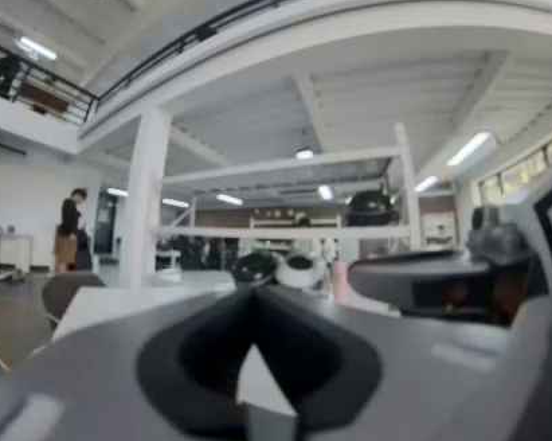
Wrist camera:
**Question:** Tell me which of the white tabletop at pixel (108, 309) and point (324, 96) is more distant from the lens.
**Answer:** point (324, 96)

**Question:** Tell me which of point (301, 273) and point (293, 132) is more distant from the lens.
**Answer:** point (293, 132)

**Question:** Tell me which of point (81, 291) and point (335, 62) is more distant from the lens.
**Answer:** point (335, 62)

